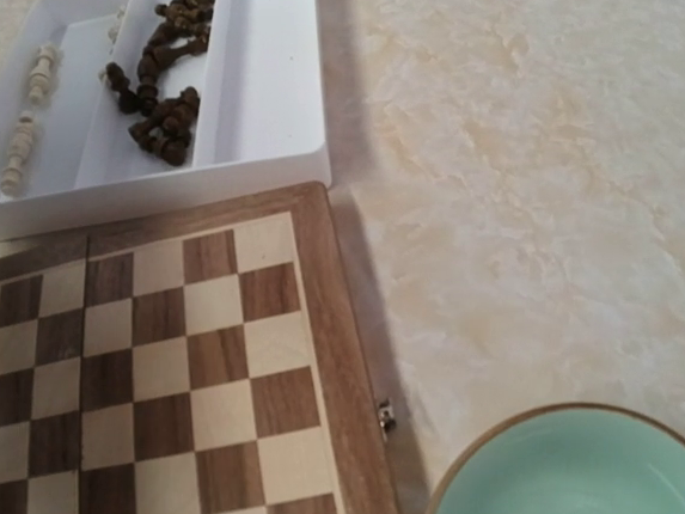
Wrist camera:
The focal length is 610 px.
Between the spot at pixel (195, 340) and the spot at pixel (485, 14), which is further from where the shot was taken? The spot at pixel (485, 14)
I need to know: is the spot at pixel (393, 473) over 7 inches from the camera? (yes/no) Yes
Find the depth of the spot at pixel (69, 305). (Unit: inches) Approx. 12.7 inches
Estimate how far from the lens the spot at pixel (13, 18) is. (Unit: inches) Approx. 22.6 inches
